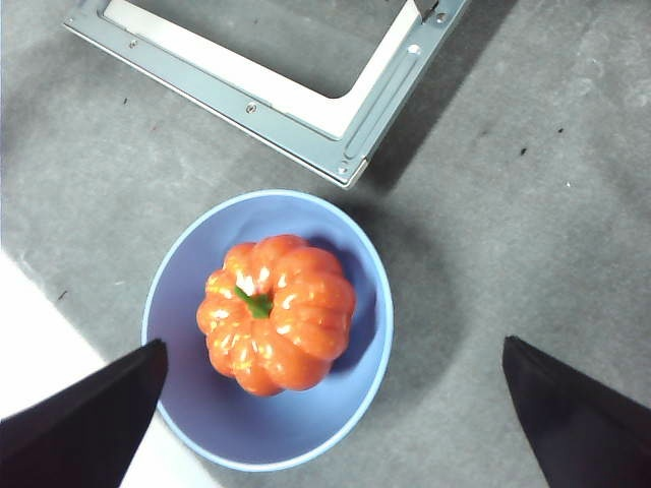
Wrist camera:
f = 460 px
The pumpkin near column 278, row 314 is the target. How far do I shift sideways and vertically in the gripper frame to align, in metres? left 0.027, down 0.038
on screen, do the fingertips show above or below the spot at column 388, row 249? below
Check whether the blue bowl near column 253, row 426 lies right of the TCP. no
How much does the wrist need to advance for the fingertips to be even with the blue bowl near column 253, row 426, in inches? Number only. 3.4
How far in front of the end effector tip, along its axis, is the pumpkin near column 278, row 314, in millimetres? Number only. 85
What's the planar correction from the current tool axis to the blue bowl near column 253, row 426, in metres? left 0.043, down 0.106
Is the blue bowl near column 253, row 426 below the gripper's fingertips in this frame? yes
